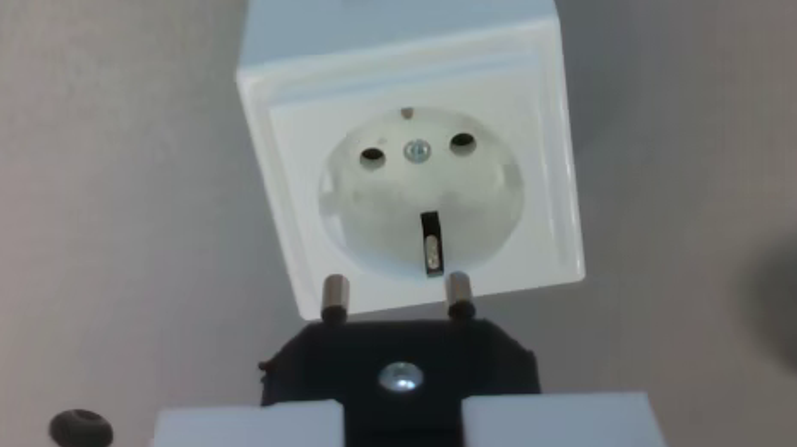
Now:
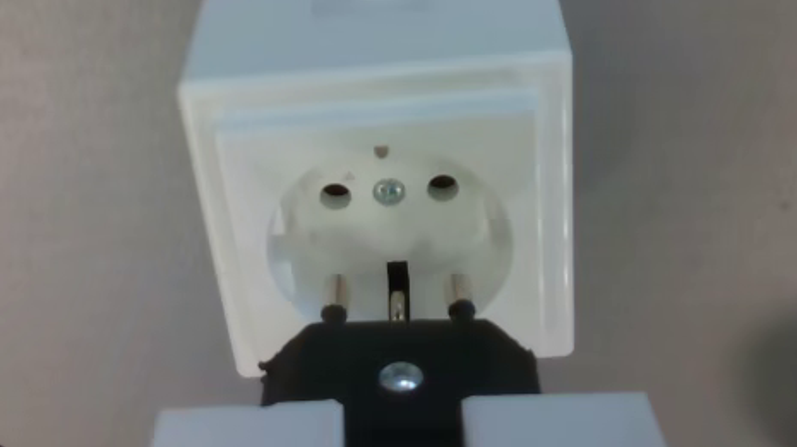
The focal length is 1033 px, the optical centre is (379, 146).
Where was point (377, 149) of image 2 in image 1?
[404, 111]
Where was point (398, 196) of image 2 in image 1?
[425, 154]
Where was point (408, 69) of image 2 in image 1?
[425, 43]
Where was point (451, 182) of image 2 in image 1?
[470, 139]
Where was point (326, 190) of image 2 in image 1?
[364, 154]
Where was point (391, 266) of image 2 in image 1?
[424, 216]
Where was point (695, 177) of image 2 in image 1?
[686, 126]
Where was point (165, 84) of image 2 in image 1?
[220, 80]
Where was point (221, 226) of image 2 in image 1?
[280, 188]
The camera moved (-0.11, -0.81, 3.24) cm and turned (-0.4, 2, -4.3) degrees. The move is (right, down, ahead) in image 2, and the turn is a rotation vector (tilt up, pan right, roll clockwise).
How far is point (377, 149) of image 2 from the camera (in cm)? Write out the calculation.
In image 1: (404, 111)
Lens distortion: small
Corrected for the turn = (404, 111) rotated by (0.4, -2, 4.3) degrees = (371, 104)
Disparity in y = 104 - 149 = -45 px
Pixels from centre = 104 - 146 = -42 px
Depth = (focal length * move down - pixels from centre * move ahead) / disparity = (1033 * (-0.81) - (-42) * 3.24) / (-45) = (-836.73 - (-136.08)) / (-45) = -700.65 / (-45) = 15.6 cm
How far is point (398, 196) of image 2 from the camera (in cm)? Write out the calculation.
In image 1: (425, 154)
Lens distortion: small
Corrected for the turn = (425, 154) rotated by (0.4, -2, 4.3) degrees = (388, 149)
Disparity in y = 149 - 196 = -47 px
Pixels from centre = 149 - 146 = 3 px
Depth = (focal length * move down - pixels from centre * move ahead) / disparity = (1033 * (-0.81) - 3 * 3.24) / (-47) = (-836.73 - 9.72) / (-47) = -846.45 / (-47) = 18.0 cm
